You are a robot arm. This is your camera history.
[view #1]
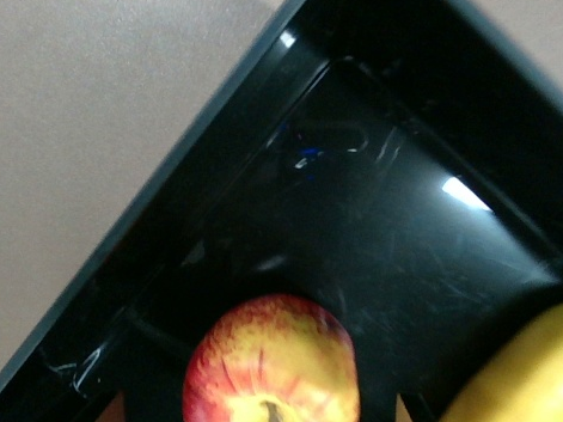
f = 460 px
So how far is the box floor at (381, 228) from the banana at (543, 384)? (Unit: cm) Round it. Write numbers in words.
Ten centimetres
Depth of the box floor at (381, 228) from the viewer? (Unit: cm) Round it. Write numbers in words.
Twenty-two centimetres
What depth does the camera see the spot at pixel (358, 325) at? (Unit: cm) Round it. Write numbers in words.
Twenty-two centimetres
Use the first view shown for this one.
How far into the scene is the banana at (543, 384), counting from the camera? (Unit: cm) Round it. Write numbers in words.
Nineteen centimetres
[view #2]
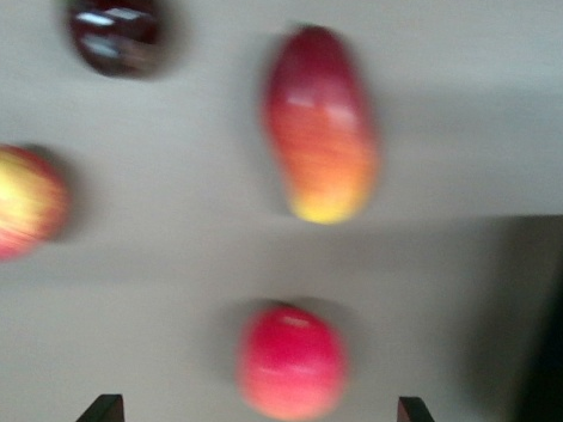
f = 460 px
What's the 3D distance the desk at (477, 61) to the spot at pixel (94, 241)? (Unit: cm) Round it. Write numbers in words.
Thirty centimetres
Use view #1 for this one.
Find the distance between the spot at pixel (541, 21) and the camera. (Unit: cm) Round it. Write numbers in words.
Twenty centimetres
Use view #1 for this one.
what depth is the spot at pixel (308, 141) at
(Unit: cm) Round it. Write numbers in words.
Twenty-one centimetres
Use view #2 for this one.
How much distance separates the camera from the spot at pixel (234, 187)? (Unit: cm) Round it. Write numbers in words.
Thirty-four centimetres
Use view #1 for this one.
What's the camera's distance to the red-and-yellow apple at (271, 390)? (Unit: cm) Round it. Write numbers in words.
Sixteen centimetres
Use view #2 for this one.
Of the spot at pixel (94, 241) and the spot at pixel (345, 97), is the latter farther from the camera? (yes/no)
No
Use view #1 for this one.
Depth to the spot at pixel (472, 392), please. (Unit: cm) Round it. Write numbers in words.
Twenty-one centimetres
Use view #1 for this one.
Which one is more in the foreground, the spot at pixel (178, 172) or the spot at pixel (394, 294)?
The spot at pixel (178, 172)
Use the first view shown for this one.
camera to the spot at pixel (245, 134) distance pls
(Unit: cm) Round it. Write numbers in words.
Nineteen centimetres
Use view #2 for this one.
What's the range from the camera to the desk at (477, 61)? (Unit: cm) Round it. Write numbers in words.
Thirty-two centimetres
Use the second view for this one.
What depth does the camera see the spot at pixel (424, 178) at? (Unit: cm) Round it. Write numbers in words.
Thirty-four centimetres
